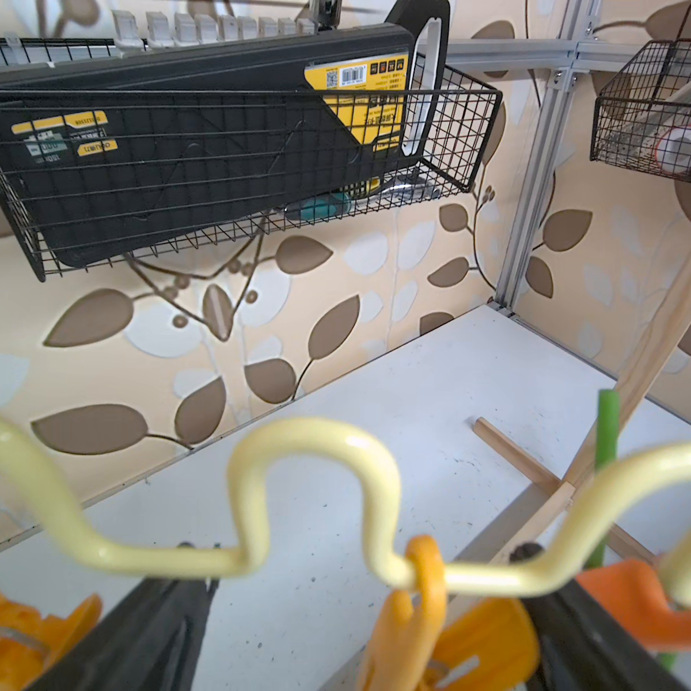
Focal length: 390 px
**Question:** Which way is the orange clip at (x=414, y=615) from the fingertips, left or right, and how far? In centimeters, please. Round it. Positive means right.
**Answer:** 1

